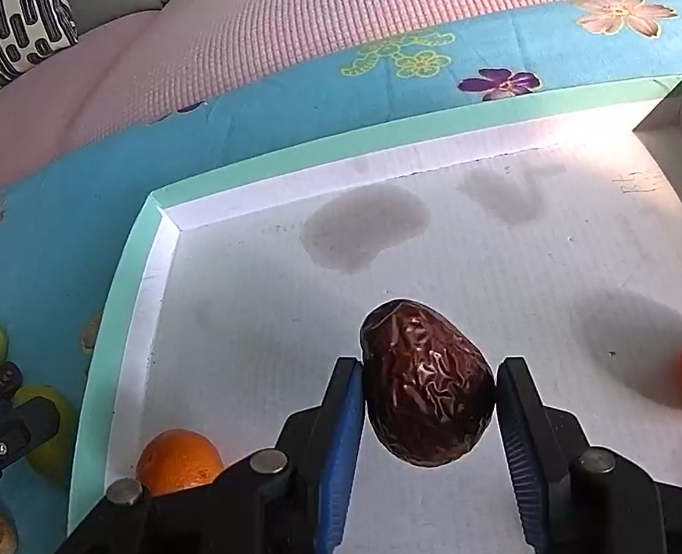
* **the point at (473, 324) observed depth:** 175 mm
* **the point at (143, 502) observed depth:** 71 mm
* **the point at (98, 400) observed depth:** 184 mm
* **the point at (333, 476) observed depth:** 79 mm
